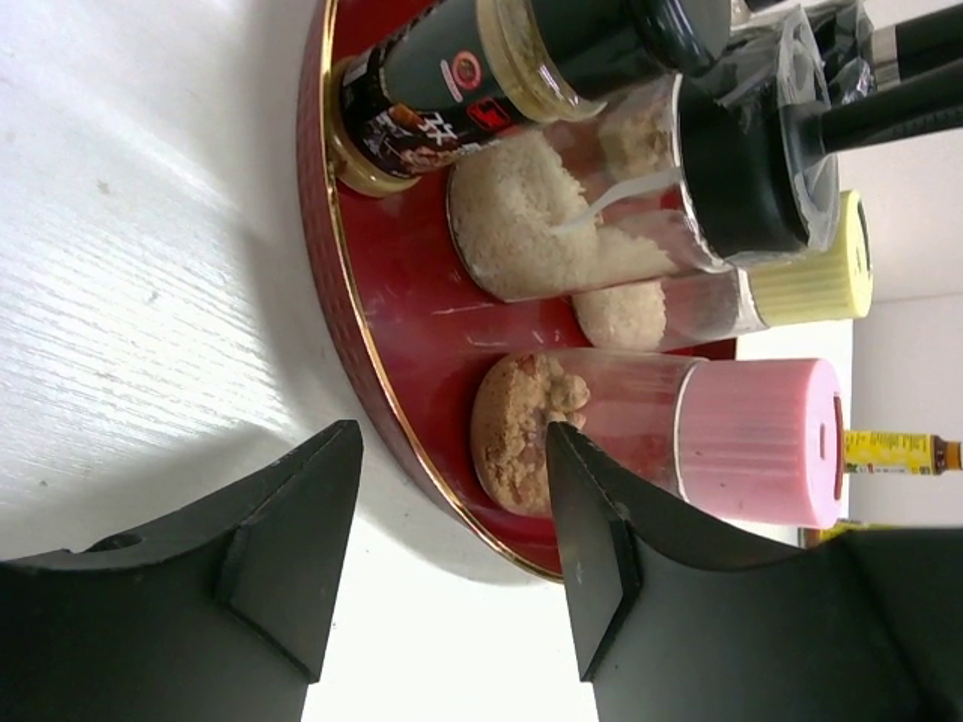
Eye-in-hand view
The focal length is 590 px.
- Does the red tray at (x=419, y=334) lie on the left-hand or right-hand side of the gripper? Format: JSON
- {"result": "left"}
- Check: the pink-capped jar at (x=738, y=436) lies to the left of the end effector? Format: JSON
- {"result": false}
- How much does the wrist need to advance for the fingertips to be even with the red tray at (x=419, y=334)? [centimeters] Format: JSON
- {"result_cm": 5.2}
